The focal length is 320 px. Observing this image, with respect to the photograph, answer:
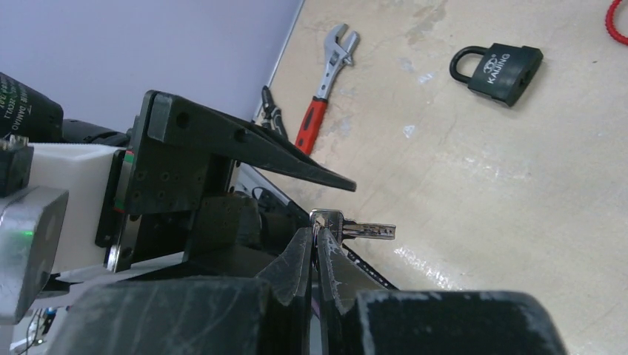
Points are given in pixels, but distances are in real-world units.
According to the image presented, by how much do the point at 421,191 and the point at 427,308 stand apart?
37.7 cm

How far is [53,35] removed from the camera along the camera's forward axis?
467 mm

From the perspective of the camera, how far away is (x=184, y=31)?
0.57 metres

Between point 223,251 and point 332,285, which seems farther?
point 223,251

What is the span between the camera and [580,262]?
0.28 meters

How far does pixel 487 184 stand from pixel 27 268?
0.36 m

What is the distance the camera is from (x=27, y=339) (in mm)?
1078

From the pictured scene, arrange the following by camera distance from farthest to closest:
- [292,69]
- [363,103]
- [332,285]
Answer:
[292,69]
[363,103]
[332,285]

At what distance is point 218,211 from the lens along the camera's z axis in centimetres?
20.7

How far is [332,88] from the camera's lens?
521 millimetres

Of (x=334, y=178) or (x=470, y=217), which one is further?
(x=470, y=217)

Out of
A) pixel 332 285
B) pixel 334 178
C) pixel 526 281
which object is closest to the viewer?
pixel 332 285

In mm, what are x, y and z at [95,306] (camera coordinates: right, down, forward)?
(-22, 12, 32)

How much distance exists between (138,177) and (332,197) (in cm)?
35.6

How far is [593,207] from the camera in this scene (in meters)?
0.28

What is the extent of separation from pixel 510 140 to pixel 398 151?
13.2 cm

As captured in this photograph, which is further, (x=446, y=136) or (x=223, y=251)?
(x=446, y=136)

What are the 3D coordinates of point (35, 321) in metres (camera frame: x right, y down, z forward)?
(-0.998, 0.489, 1.115)

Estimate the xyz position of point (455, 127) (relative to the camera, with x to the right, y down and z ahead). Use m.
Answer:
(0.157, -0.063, 0.374)

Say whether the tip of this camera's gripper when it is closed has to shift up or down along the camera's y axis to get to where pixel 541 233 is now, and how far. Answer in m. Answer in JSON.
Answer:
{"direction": "down", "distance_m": 0.023}

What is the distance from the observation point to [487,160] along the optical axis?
0.34m

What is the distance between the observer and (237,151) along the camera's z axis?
0.17 m

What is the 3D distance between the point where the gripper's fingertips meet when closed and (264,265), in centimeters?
7.6

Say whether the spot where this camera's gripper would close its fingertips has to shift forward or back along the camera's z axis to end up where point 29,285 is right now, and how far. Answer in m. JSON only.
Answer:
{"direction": "back", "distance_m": 0.041}

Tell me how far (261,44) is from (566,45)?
531 mm

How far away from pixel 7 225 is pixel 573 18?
43.8 centimetres

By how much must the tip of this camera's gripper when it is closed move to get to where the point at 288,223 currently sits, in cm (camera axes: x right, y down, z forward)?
(-4.7, 3.9, 35.3)
